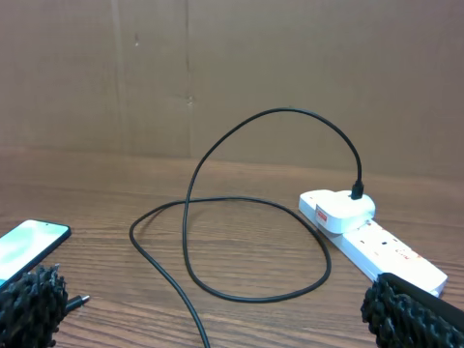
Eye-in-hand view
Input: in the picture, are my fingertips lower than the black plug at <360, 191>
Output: Yes.
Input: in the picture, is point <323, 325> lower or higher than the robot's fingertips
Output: Point <323, 325> is lower in the picture.
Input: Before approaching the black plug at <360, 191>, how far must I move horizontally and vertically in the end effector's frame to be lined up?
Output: Move 0.169 meters right and 0.112 meters down.
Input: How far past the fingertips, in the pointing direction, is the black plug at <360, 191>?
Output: Roughly 0.273 meters ahead of the tips.
